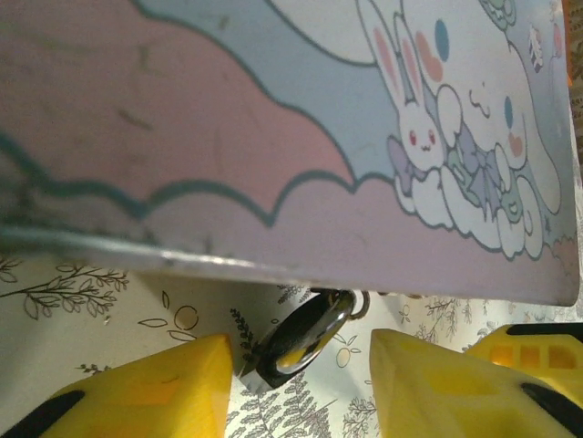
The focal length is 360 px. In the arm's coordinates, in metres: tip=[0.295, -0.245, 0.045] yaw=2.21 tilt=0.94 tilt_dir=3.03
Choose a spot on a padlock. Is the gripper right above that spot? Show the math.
Padlock: at (300, 340)
Where the gripper would land: (299, 349)
Offset right in the image ≈ 0.000 m
Offset up in the image ≈ 0.002 m
Image right, in the arm's axes = (cos(yaw), sin(yaw)) = (cos(2.21), sin(2.21)) = (-0.597, 0.803)
Image up, in the arm's axes = (-sin(yaw), cos(yaw)) = (-0.803, -0.597)
Move = offset right · image right + offset up · image up = 0.000 · (-0.597, 0.803) + 0.002 · (-0.803, -0.597) = (-0.002, -0.001) m
New position = tip + move = (0.295, -0.245) + (-0.002, -0.001) = (0.293, -0.246) m
Distance to move = √((-0.002)² + (-0.001)²) = 0.002 m
Lined up (within 0.02 m)? 0.002 < 0.02, so yes
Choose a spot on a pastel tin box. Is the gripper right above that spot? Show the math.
Pastel tin box: at (274, 137)
Where the gripper would land: (299, 349)
Offset right in the image ≈ -0.047 m
Offset up in the image ≈ 0.031 m
Image right, in the arm's axes = (cos(yaw), sin(yaw)) = (cos(2.21), sin(2.21)) = (-0.597, 0.803)
Image up, in the arm's axes = (-sin(yaw), cos(yaw)) = (-0.803, -0.597)
Move = offset right · image right + offset up · image up = -0.047 · (-0.597, 0.803) + 0.031 · (-0.803, -0.597) = (0.003, -0.056) m
New position = tip + move = (0.295, -0.245) + (0.003, -0.056) = (0.298, -0.301) m
Distance to move = √(0.003² + (-0.056)²) = 0.056 m
Lined up (within 0.02 m)? 0.056 ≥ 0.02, so no
